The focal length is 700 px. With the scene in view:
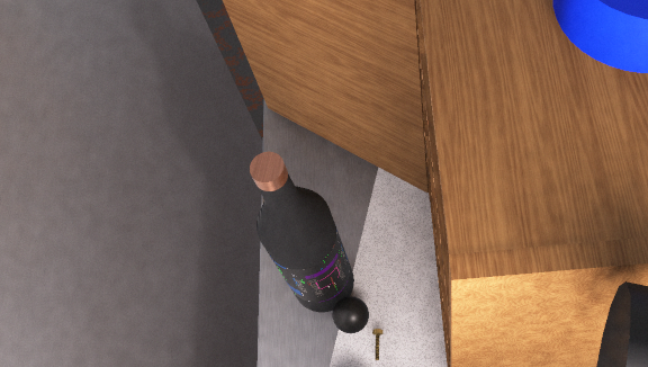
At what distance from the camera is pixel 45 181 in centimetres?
74.0

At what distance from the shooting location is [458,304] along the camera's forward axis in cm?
41.4

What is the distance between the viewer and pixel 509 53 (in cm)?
43.6

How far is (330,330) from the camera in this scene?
83.8 centimetres

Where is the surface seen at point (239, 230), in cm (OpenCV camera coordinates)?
(-17.6, 9.7, 147.3)

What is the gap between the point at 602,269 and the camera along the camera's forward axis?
1.207 feet

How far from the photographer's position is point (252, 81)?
2.148 m

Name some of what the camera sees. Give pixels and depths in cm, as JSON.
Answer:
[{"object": "ball", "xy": [350, 314], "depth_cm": 79.8}, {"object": "bottle", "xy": [300, 236], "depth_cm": 67.1}]

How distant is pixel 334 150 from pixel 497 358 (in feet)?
1.520

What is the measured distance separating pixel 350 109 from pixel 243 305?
2.416 ft

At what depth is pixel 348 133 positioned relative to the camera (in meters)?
0.893

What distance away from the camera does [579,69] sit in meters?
0.423

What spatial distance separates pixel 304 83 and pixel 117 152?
263 millimetres

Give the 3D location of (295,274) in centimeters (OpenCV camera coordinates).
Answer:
(-2.9, 9.4, 73.1)
